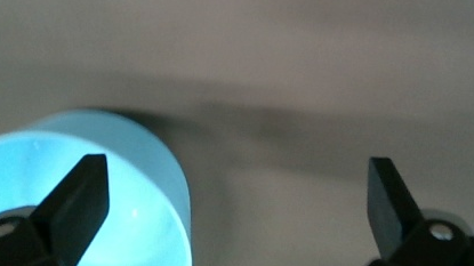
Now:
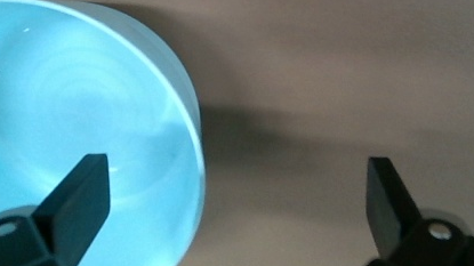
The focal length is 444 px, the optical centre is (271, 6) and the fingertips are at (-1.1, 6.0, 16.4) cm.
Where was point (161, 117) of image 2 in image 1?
[156, 197]
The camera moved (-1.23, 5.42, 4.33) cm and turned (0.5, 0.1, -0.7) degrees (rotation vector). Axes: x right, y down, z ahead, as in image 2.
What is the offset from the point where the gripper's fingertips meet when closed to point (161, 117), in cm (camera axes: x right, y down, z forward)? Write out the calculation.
In image 1: (156, 197)
Lens distortion: small
With the camera's turn undone = (156, 197) rotated by (-0.5, -0.1, 0.7) degrees = (152, 200)
Shift in y = 200 - 117 = 83 px
Pixels from centre = 200 - 6 = 194 px
Depth = (focal length × move down - pixels from centre × move ahead) / shift = (444 × 5.42 - 194 × 4.33) / 83 = (2406.48 - 840.02) / 83 = 1566.46 / 83 = 18.9 cm
Right of the camera = (x - centre x) × depth / focal length = (161 - 271) × 18.9 / 444 = -4.7 cm
Down from the camera = (y - centre y) × depth / focal length = (117 - 6) × 18.9 / 444 = 4.7 cm
Offset = (right, down, depth) - fingertips = (-4.7, 4.7, 18.9) - (-1.1, 6.0, 16.4) = (-3.6, -1.3, 2.5) cm
Is that point where the fingertips would close? no
